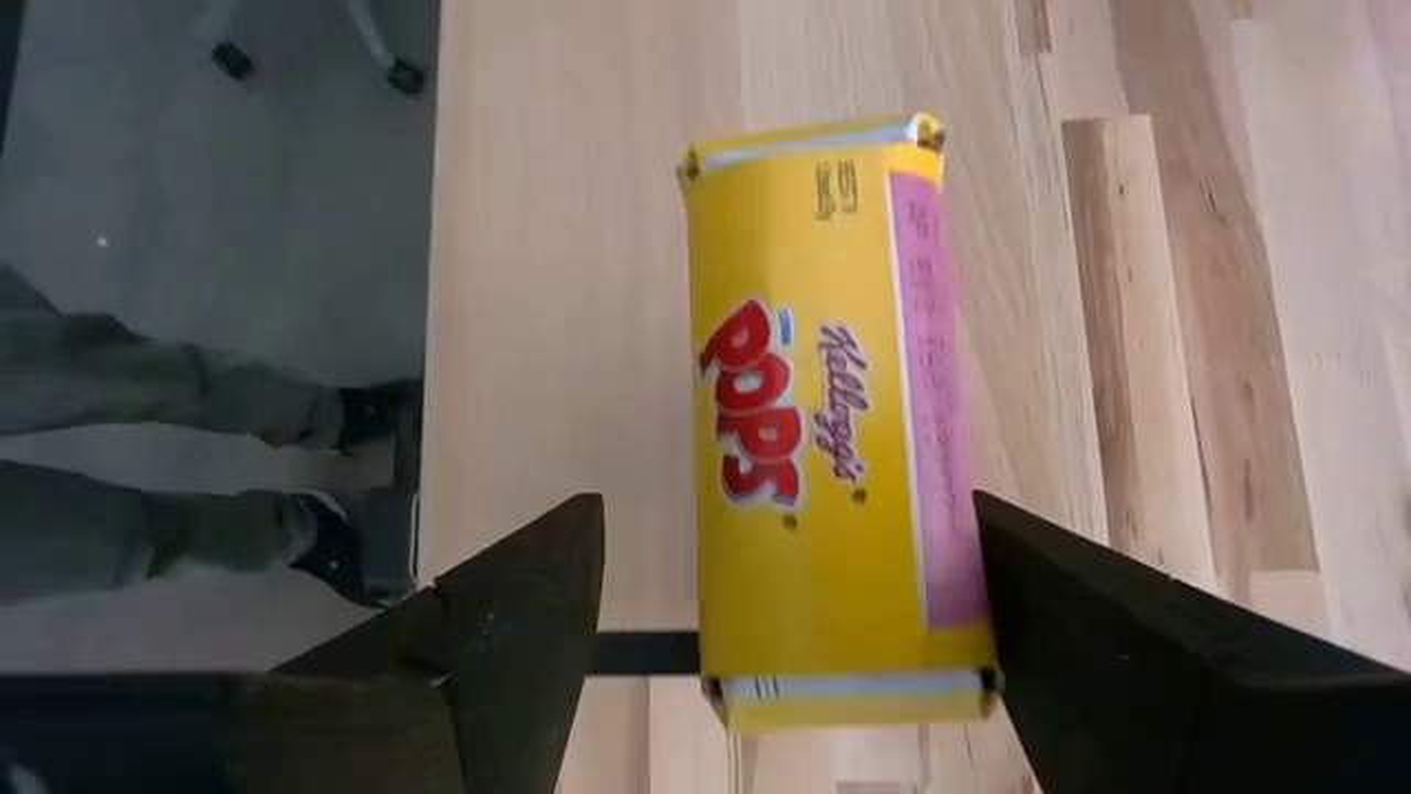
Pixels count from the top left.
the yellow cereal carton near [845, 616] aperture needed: 3.3 centimetres
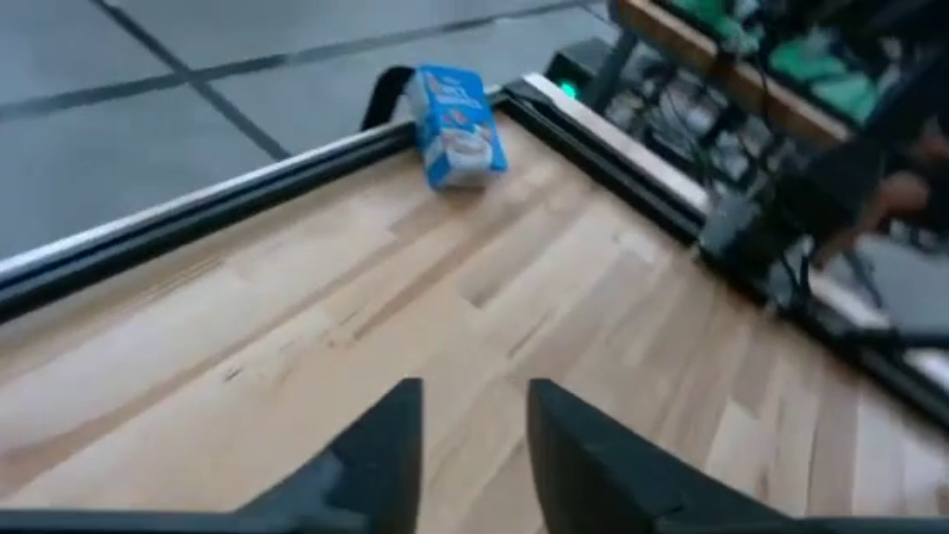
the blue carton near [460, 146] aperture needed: 8.6 centimetres
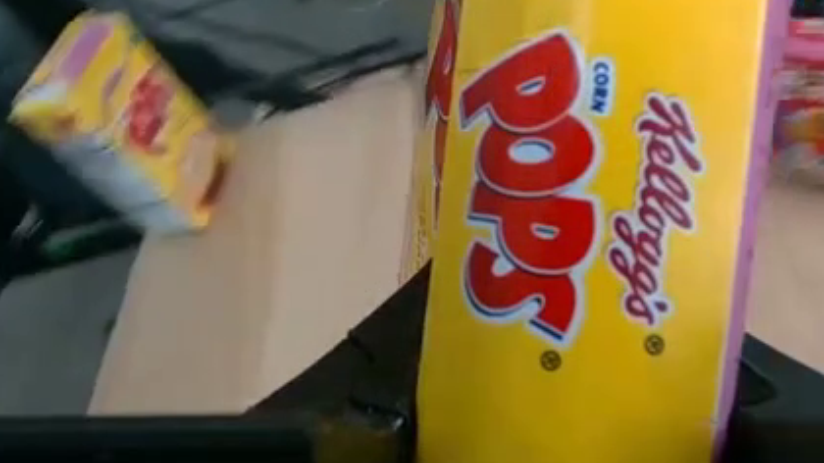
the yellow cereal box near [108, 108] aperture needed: 8.4 centimetres
